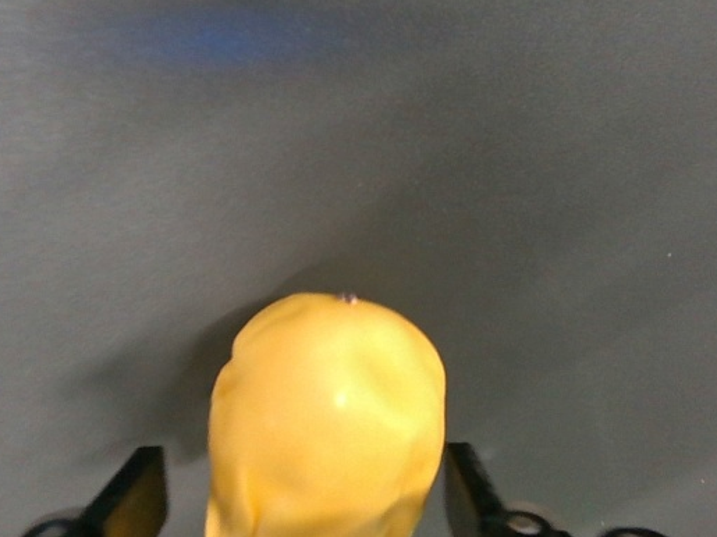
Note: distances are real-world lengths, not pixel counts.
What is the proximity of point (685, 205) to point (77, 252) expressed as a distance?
0.543 ft

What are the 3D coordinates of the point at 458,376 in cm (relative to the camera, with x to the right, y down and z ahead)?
(3.1, 3.4, 16.8)

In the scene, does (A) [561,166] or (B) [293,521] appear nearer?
(B) [293,521]

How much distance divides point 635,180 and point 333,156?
8.6cm

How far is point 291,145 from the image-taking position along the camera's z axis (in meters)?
0.12

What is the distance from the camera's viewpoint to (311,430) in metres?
0.11

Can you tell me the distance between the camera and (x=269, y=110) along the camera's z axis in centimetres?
12.1

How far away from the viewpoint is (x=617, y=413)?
0.19 metres

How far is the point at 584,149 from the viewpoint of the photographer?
0.471 ft

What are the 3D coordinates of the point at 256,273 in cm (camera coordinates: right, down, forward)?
(-2.6, 0.1, 13.7)

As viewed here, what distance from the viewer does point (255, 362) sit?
12.2 cm

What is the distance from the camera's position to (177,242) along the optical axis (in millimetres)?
129

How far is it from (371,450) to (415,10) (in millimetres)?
96

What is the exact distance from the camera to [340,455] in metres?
0.11

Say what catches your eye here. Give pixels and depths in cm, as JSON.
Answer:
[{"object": "potato", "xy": [326, 443], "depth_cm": 11.4}]

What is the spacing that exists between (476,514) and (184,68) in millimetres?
115

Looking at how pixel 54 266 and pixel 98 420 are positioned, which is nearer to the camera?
pixel 54 266

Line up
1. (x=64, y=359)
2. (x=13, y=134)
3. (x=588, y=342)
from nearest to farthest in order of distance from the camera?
(x=13, y=134), (x=64, y=359), (x=588, y=342)
